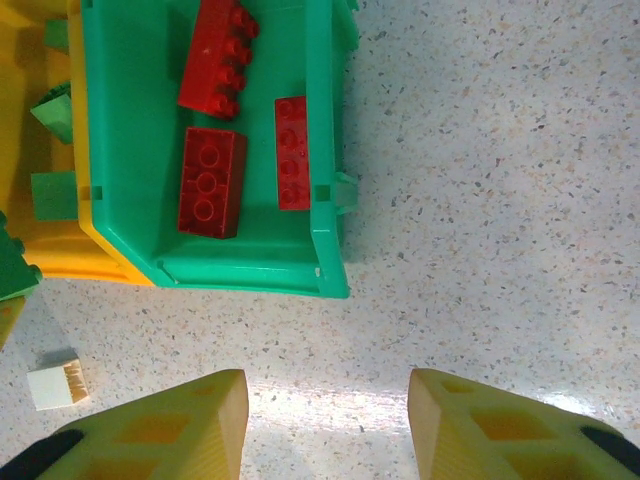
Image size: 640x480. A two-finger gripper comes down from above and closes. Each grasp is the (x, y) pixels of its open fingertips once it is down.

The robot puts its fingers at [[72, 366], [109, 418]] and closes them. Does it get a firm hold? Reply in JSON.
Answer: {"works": false, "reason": "finger_hits_object"}

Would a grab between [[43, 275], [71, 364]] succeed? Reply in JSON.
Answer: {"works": false, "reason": "finger_hits_object"}

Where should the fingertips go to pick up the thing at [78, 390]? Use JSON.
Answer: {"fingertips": [[56, 351], [69, 411]]}

